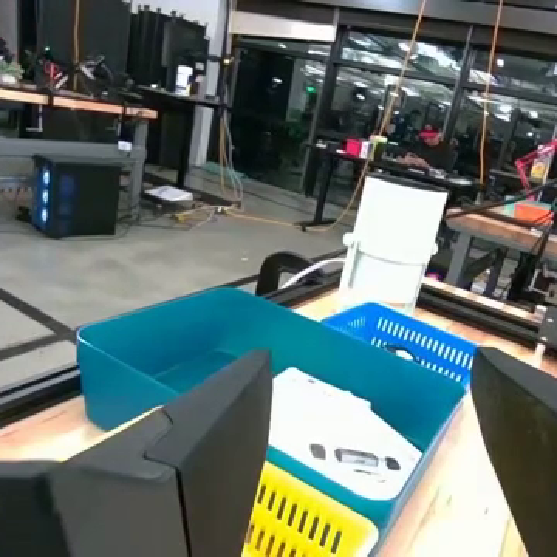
To tow the teal bin at pixel (150, 350) toward the nearer side edge of the picture, do you pull it left? Return JSON.
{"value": "yes"}
I want a half-size crop that includes the part of the teal bin at pixel (150, 350). Which half do I discard, left or right? Return JSON.
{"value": "right"}
